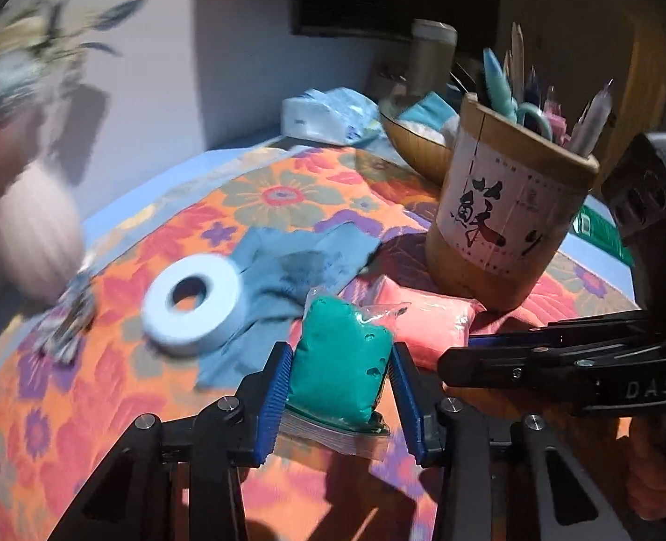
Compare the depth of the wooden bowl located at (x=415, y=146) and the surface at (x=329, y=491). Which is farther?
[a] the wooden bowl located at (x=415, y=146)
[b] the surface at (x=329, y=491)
a

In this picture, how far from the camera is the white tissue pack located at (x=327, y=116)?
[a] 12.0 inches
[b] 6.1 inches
a

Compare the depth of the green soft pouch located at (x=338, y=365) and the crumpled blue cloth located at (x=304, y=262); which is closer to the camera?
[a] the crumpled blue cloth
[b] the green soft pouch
b

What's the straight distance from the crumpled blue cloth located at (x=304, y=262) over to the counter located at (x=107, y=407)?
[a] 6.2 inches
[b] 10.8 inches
a

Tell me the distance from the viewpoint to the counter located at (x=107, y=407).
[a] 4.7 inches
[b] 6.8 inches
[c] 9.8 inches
a

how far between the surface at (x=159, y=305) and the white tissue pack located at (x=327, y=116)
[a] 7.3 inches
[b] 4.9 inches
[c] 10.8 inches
c

